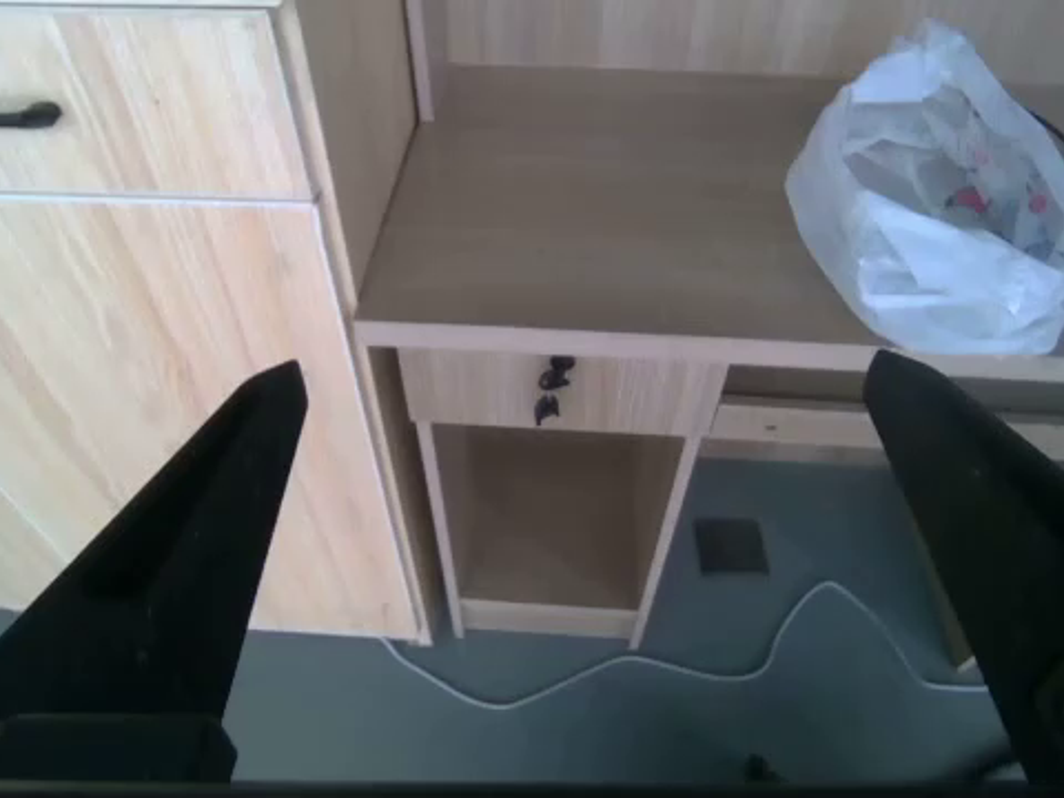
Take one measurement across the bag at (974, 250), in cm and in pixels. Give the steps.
Physical size ≈ 24.5 cm
Opposite edges: (839, 93), (1054, 344)
Apparent size = √((1054 − 839)² + (344 − 93)²) = 330 px
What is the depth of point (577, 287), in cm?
55.5
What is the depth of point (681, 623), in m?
0.99
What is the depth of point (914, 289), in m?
0.48
